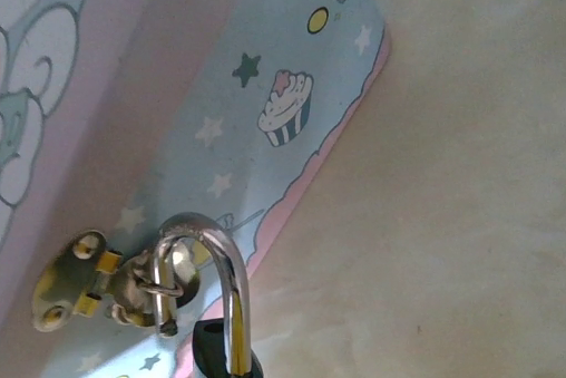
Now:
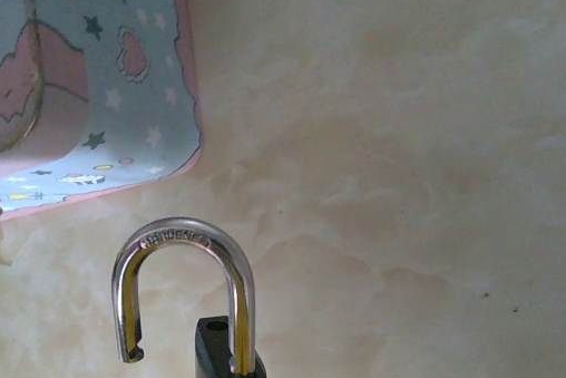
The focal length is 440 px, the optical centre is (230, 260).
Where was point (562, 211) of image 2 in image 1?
out of view
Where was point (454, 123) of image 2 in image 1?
out of view
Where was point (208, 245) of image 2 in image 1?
moved
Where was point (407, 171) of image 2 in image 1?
out of view
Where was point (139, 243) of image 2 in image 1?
moved
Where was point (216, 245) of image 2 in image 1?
moved
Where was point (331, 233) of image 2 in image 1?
out of view
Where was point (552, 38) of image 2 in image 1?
out of view
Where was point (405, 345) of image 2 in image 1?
out of view
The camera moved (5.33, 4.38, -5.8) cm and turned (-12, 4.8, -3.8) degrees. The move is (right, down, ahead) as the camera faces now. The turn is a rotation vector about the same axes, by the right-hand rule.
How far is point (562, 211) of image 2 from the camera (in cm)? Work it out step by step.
Match in image 1: out of view, so can't triangulate
Estimated depth ≈ 11.4 cm
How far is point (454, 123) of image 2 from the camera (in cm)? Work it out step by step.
Match in image 1: out of view, so can't triangulate
Estimated depth ≈ 12.5 cm
